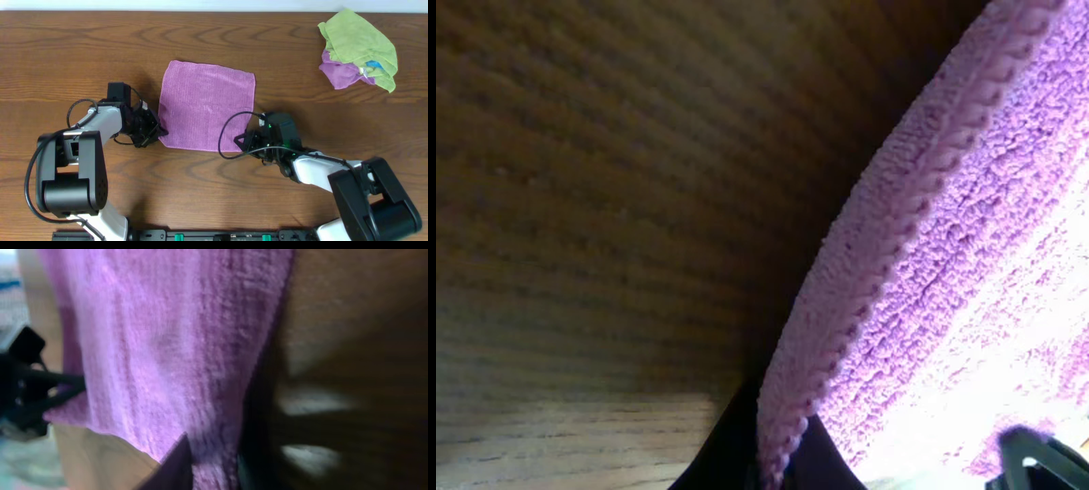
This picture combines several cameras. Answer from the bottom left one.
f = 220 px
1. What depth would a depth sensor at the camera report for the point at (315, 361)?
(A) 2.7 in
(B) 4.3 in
(A)
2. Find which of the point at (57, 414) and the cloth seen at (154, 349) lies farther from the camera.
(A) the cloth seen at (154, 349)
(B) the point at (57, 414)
(B)
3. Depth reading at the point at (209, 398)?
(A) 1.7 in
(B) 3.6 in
(B)
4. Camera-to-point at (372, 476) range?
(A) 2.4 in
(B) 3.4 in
(A)
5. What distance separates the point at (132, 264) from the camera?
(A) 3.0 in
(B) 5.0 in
(B)
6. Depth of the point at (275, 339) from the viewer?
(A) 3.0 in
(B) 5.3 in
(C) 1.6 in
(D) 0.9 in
(A)
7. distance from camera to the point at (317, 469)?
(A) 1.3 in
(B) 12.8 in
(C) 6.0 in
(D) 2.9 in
(D)
